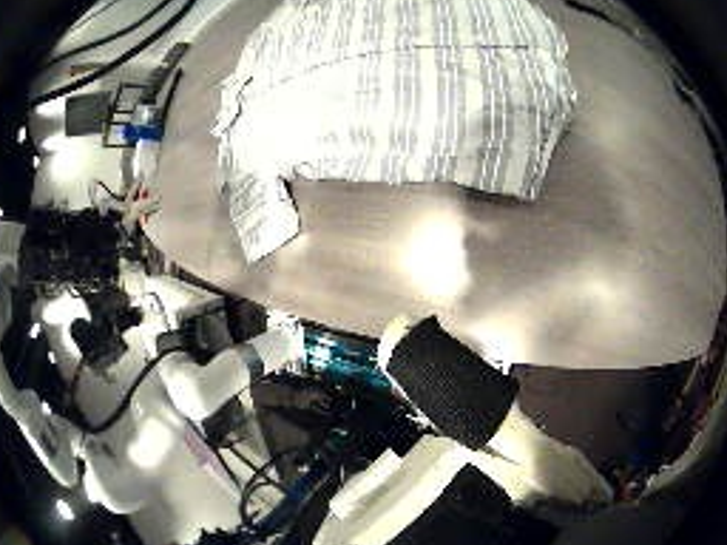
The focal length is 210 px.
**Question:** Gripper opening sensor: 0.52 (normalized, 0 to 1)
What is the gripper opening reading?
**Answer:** 0.52 (normalized)

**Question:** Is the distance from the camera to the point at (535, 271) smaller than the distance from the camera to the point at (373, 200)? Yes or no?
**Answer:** Yes.

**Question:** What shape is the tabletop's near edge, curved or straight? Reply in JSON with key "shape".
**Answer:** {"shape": "curved"}

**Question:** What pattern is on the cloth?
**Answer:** Stripes

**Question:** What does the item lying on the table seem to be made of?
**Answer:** Fabric

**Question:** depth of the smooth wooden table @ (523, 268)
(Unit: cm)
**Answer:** 22.5 cm, roughly.

